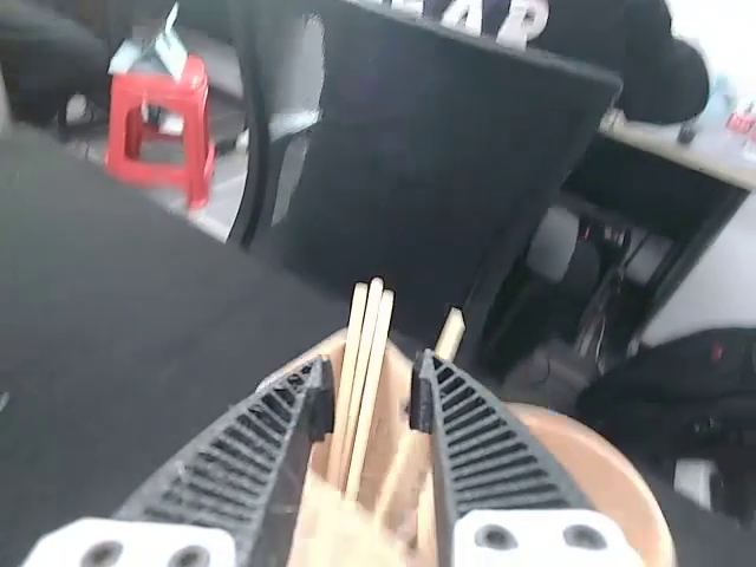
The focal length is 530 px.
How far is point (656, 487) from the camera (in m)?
0.40
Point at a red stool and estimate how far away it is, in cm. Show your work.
Position in the image: (182, 97)
Edges: (109, 125), (208, 133)
Size in the image = sqrt((208 - 109)^2 + (133 - 125)^2) = 99 px
Physical size: about 27.2 cm
Distance from the camera = focal length * physical size / size in the image = 530 * 27.2 / 99 = 145.6 cm
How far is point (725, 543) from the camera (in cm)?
36.9
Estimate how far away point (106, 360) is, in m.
0.40
